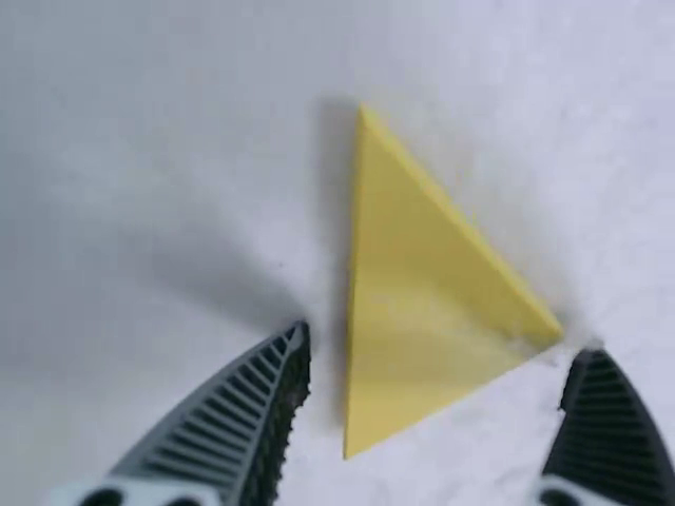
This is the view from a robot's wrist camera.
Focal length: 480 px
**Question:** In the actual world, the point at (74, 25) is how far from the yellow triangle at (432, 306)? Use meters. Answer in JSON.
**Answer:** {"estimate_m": 0.092}

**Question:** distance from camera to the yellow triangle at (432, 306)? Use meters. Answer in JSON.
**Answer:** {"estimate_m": 0.113}

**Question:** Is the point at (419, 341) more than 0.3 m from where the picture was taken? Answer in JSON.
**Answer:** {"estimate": false}

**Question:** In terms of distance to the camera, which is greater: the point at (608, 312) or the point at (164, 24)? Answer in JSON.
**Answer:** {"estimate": "point at (608, 312)"}

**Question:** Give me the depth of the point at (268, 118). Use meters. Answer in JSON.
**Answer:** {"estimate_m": 0.094}

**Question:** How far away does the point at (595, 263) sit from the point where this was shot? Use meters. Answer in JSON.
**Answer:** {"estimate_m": 0.110}

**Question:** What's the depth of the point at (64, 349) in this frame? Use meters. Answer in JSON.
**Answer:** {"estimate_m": 0.126}

